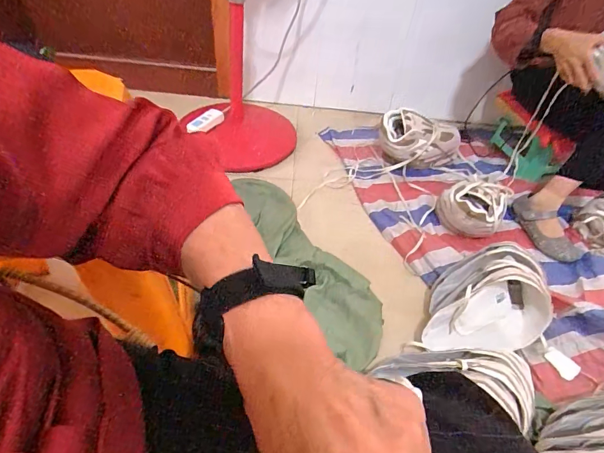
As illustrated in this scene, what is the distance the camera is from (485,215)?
0.989 meters

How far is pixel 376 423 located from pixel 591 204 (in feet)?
3.929

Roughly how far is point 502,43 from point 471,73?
0.221m

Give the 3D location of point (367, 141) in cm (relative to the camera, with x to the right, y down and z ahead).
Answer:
(24.7, -31.6, 142.8)

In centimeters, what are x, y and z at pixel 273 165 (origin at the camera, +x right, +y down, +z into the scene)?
(-9.6, -21.1, 134.3)

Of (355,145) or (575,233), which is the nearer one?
(575,233)

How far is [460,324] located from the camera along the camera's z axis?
819 millimetres

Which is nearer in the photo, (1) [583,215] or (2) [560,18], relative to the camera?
(2) [560,18]

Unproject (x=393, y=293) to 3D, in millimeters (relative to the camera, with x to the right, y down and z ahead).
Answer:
(229, 167, 952)

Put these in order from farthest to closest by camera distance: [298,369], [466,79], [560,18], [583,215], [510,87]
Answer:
[466,79]
[510,87]
[583,215]
[560,18]
[298,369]

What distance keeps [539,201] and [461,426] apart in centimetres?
101.7

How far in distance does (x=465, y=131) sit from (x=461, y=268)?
35.31 inches

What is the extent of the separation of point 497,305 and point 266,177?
78.4cm

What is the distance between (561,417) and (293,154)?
41.09 inches

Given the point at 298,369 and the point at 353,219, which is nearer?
the point at 298,369

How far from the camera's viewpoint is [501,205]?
0.998 metres

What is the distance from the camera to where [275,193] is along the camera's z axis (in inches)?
44.56

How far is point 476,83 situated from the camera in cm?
131.7

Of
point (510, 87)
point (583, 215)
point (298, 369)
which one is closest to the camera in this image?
point (298, 369)

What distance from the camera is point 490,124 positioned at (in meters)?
1.445

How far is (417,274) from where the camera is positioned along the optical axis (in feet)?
3.198

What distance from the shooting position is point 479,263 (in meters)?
0.846

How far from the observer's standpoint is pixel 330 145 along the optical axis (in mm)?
1445
